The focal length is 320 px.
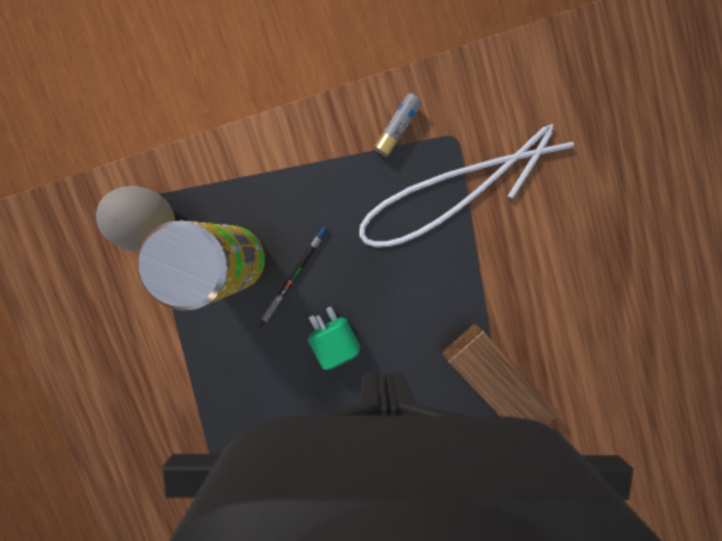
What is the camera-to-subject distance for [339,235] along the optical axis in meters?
0.366

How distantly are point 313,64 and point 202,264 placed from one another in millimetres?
991

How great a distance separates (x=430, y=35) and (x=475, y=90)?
2.775ft

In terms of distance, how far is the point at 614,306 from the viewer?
0.374m

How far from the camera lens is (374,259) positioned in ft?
1.208

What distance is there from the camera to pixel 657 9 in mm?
341

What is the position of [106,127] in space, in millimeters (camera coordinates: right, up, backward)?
(-821, 462, -1037)

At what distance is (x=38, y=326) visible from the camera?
0.382 meters

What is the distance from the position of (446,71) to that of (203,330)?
0.401m

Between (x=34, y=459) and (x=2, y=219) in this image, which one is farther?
(x=34, y=459)

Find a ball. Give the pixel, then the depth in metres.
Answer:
[131,216], 0.303 metres

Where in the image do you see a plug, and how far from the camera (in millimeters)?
[333, 340], 341 millimeters

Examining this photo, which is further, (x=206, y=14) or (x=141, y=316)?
(x=206, y=14)

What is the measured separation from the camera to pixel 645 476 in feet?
1.295

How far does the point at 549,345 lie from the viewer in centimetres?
37.9

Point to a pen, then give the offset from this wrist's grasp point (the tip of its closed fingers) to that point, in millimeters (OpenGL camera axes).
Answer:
(294, 275), offset (-86, 44, -224)

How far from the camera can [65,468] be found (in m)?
1.157

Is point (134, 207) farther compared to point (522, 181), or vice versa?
point (522, 181)

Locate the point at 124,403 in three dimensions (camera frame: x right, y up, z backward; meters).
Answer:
(-0.287, -0.162, -0.391)

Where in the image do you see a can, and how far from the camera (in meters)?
[198, 262], 0.259 meters

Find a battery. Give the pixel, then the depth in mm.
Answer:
(398, 124), 335 mm

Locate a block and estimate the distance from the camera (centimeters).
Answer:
(497,378), 35.0 centimeters

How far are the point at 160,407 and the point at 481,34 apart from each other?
125.1cm
